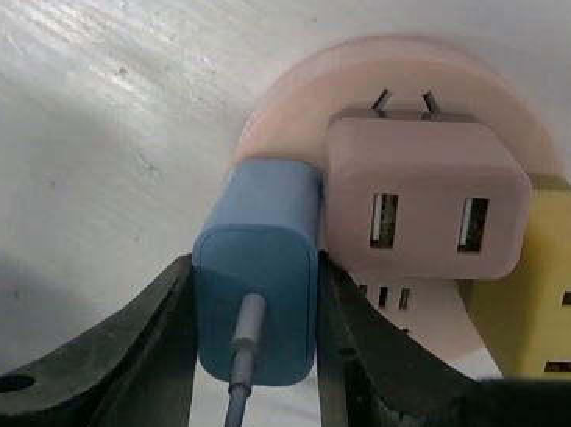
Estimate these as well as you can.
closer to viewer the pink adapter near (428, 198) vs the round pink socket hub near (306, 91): The pink adapter.
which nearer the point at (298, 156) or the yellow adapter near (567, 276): The yellow adapter near (567, 276).
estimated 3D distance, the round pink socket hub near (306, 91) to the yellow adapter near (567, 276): 7.6 centimetres.
